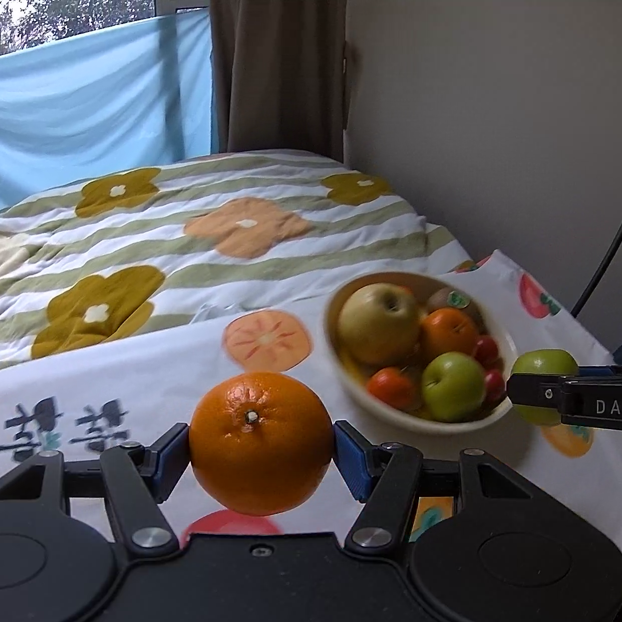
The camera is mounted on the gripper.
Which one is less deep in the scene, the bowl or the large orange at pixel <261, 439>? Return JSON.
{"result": "large orange"}
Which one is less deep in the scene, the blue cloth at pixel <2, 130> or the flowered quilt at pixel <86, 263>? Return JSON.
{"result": "flowered quilt"}
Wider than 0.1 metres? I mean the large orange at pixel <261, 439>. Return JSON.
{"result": false}
